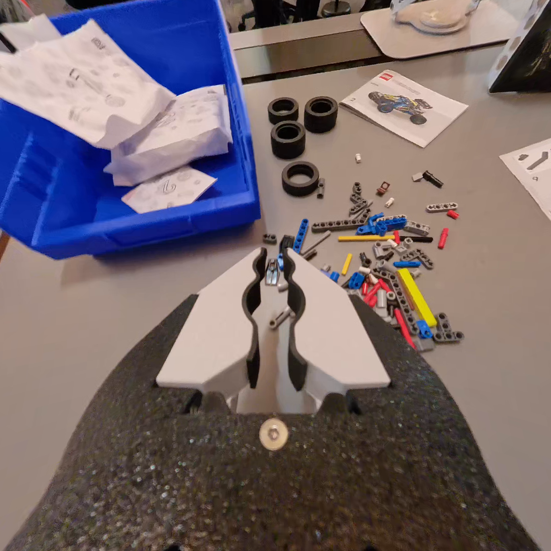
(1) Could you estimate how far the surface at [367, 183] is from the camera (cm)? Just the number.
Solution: 26.9
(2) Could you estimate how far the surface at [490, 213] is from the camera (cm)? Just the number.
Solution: 24.0
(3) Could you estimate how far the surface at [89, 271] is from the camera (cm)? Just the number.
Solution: 24.7
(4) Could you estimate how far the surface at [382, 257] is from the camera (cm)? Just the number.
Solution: 22.5
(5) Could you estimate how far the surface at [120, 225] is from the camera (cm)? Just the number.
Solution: 20.3
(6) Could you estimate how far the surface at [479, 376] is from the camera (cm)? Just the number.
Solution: 18.1
